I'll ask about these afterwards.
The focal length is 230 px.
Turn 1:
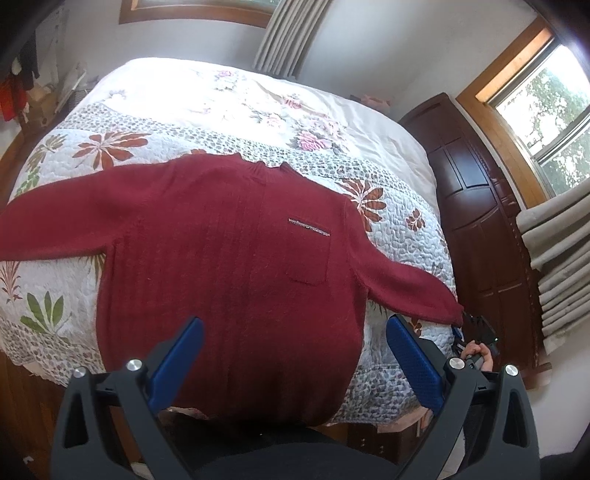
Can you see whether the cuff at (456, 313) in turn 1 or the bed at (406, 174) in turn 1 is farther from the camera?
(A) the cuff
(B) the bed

B

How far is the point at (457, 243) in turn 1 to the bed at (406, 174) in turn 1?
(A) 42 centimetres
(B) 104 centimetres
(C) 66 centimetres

A

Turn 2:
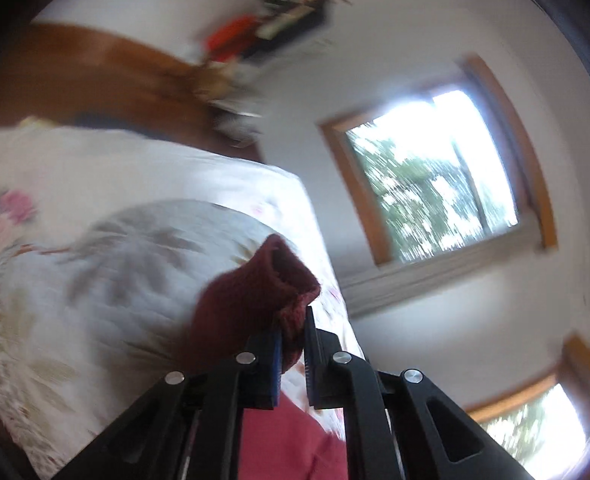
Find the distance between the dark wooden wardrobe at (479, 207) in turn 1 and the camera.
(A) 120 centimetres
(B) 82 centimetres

B

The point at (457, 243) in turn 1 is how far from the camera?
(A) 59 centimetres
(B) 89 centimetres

B

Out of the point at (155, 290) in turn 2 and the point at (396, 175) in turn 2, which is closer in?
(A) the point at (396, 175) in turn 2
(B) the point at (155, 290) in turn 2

B

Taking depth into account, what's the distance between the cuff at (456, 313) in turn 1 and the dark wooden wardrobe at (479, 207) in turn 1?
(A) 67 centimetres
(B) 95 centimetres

A

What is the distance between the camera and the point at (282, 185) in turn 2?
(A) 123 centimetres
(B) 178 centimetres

A

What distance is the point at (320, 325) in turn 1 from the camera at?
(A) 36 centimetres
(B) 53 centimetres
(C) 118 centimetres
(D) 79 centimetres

A

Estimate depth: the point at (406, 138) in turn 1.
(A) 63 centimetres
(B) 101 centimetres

B

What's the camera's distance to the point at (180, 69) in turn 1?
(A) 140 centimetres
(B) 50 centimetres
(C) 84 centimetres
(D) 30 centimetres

C

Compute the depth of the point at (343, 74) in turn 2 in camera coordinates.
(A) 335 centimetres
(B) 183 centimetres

B

